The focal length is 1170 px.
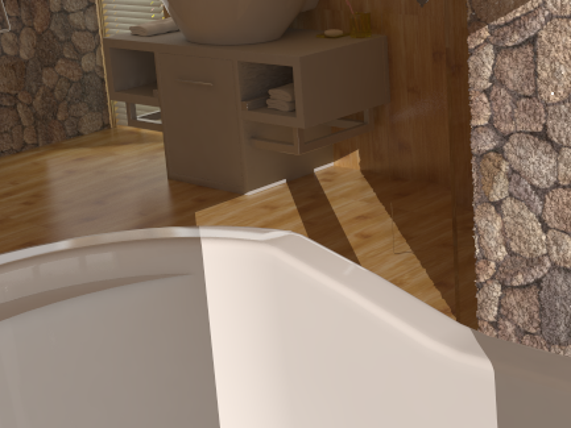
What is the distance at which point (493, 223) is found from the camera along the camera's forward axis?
111 inches

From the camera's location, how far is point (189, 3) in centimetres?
448

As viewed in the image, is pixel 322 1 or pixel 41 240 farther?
pixel 322 1

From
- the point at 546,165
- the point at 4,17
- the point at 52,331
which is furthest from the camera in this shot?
the point at 4,17

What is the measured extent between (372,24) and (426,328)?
3006 mm

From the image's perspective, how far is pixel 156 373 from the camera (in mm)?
1948

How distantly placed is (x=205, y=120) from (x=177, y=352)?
276 cm

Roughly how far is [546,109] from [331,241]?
1454 mm

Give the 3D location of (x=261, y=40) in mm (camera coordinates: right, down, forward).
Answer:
(-91, -674, 4531)

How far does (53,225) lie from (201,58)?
2.78 feet

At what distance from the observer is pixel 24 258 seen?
1.88 meters

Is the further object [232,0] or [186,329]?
[232,0]

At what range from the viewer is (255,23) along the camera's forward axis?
446 centimetres

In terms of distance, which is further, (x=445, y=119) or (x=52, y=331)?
(x=445, y=119)

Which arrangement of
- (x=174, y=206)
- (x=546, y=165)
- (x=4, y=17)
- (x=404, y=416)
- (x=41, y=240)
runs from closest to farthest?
(x=404, y=416) < (x=546, y=165) < (x=41, y=240) < (x=174, y=206) < (x=4, y=17)

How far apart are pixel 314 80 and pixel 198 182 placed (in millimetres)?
769

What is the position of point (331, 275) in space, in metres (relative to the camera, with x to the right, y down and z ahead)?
(0.07, 0.09, 1.78)

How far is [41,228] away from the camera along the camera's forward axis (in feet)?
14.4

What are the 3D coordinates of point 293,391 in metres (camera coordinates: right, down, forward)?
(0.01, 0.28, 1.87)

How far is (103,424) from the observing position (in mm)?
1940

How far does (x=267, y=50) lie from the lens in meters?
4.36

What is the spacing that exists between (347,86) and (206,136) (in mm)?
629

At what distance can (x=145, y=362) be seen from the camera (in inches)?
76.5
